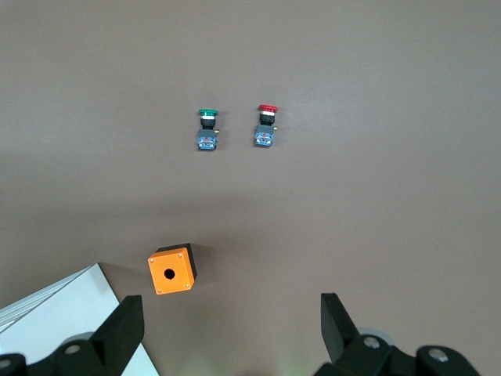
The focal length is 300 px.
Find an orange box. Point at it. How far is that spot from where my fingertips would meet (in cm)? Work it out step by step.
Where the fingertips would meet: pixel (232, 299), depth ≈ 16.4 cm
Orange box: pixel (173, 269), depth ≈ 59.4 cm
Forward = object depth - fingertip depth = 59.4 - 16.4 = 43.0 cm
Right of the fingertips ≈ -14.4 cm
Down from the fingertips ≈ 9.9 cm
Straight-line distance = √(forward² + right² + down²) = √(43.0² + (-14.4)² + 9.9²) = 46.4 cm
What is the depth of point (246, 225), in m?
0.64
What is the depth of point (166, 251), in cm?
62.1
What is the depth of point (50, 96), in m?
0.61
